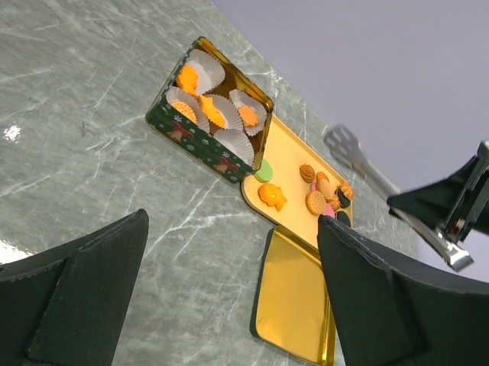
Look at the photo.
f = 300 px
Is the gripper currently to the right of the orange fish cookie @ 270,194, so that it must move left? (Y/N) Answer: N
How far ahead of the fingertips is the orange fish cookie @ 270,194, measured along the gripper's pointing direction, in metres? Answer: 0.224 m
